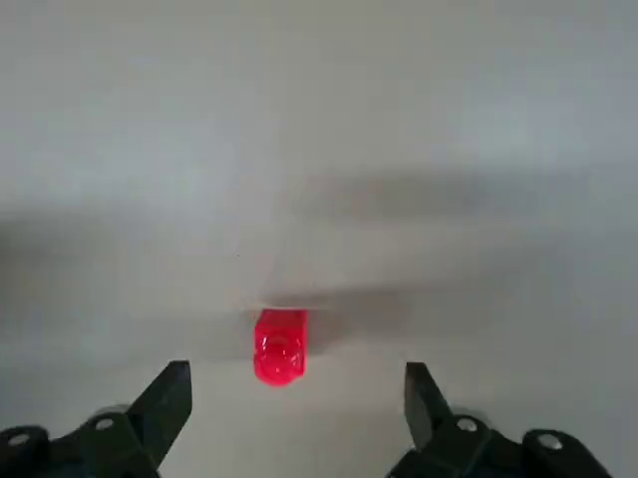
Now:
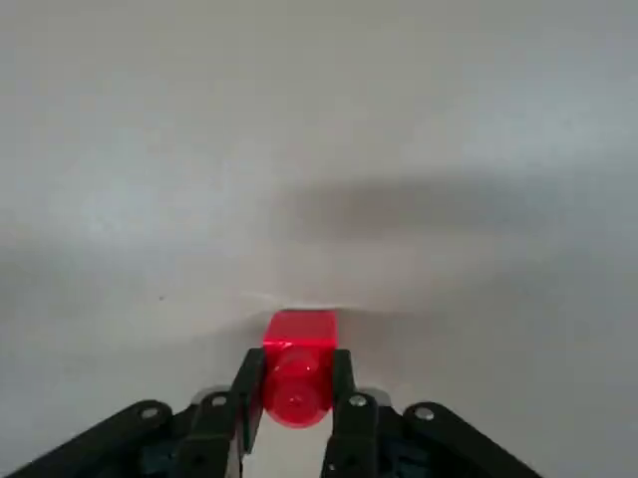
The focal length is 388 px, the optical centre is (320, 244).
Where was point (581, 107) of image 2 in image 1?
[578, 137]
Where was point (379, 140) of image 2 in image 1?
[420, 152]
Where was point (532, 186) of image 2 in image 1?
[535, 196]
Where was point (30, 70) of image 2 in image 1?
[152, 78]
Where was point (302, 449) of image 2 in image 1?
[340, 387]
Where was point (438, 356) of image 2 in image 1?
[451, 322]
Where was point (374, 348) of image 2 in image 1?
[402, 312]
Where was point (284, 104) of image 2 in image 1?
[349, 118]
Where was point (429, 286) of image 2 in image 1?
[448, 267]
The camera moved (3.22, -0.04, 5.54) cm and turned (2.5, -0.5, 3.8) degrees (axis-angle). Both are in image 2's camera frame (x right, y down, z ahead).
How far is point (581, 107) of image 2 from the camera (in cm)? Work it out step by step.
Match in image 1: (578, 137)
Lens distortion: small
With the camera's turn undone = (578, 137) rotated by (-2.5, 0.5, -3.8) degrees = (573, 138)
Parallax in y = 138 - 107 = 31 px
Pixels from centre = 138 - 244 = -106 px
Depth = (focal length * move down - pixels from centre * move ahead) / parallax = (388 * (-0.04) - (-106) * 5.54) / 31 = (-15.52 - (-587.24)) / 31 = 571.72 / 31 = 18.4 cm
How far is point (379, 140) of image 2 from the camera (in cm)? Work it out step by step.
Match in image 1: (420, 152)
Lens distortion: small
With the camera's turn undone = (420, 152) rotated by (-2.5, 0.5, -3.8) degrees = (417, 163)
Parallax in x = 417 - 379 = 38 px
Pixels from centre = 417 - 320 = 97 px
Depth = (focal length * move right - pixels from centre * move ahead) / parallax = (388 * 3.22 - 97 * 5.54) / 38 = (1249.36 - 537.38) / 38 = 711.98 / 38 = 18.7 cm
